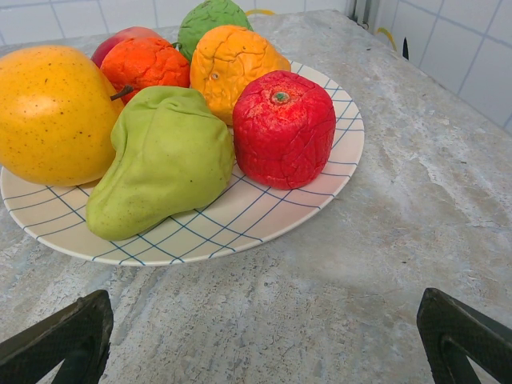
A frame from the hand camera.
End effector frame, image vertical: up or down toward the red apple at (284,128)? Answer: up
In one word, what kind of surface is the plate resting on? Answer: Countertop
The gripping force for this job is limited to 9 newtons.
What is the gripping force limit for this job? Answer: 9 newtons
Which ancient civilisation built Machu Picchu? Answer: The Inca
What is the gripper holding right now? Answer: Nothing, it is empty.
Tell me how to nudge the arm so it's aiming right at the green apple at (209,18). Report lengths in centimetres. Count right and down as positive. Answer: [-4.3, -8.9]
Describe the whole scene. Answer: A white plate with a blue grid pattern holds a pile of colourful fruit, some of it with wrinkled or cracked skin. The plate sits on a mottled grey surface with white tiles behind it. Two dark gripper fingers reach in from the bottom corners.
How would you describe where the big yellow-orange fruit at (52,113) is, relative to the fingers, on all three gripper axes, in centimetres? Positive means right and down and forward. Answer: [-10.6, -4.1, 8.4]
